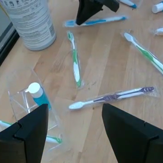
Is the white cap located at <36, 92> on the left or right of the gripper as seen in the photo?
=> left
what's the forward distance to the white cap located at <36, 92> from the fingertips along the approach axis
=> 14.0cm
